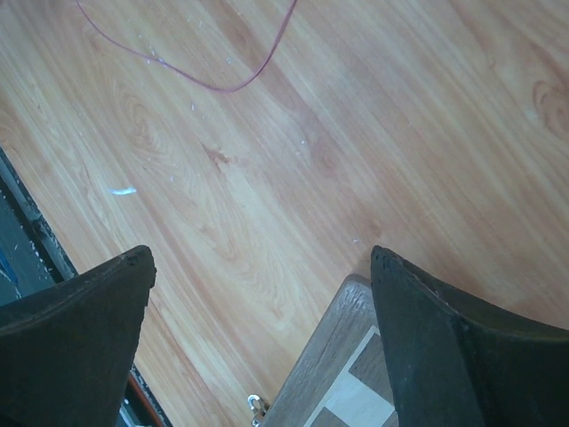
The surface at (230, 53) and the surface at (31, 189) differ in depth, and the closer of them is the surface at (230, 53).
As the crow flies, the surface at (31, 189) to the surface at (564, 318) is 17 inches.
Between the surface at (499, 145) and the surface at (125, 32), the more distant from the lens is the surface at (125, 32).
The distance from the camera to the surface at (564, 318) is 7 inches.
